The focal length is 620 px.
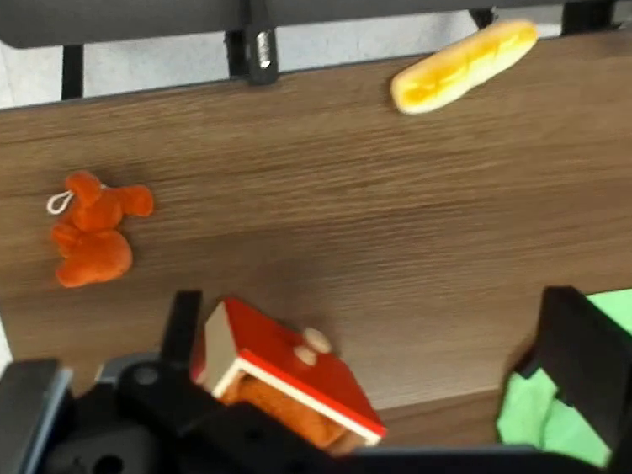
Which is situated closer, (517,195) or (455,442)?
(517,195)

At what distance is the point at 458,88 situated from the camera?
0.401 metres

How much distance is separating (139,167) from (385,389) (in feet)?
0.842

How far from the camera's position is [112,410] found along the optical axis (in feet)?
0.355

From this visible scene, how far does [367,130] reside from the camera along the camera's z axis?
421 millimetres

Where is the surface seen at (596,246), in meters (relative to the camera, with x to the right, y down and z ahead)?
(0.211, 0.007, 0.483)

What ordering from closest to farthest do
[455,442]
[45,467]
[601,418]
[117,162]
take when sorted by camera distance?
[45,467]
[601,418]
[117,162]
[455,442]

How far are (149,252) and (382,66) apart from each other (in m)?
0.202

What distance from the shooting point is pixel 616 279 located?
0.496m

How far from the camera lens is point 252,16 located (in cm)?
36.0

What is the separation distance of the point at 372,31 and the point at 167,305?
0.719 m

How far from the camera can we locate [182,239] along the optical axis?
425mm

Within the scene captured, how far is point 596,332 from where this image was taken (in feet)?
0.459

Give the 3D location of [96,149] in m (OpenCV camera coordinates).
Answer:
(-0.144, -0.057, 0.395)

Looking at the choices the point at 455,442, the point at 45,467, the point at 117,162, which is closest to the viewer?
the point at 45,467

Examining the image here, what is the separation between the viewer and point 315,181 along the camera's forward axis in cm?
42.7

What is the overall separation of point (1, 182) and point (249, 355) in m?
0.200

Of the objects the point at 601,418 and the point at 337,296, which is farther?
the point at 337,296

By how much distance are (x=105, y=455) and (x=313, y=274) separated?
34.3 centimetres

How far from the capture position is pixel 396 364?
0.489 m

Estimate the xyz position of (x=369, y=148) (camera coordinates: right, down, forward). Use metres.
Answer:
(0.036, -0.060, 0.426)

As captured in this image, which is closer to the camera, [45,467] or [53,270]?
[45,467]

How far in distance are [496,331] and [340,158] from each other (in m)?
0.192
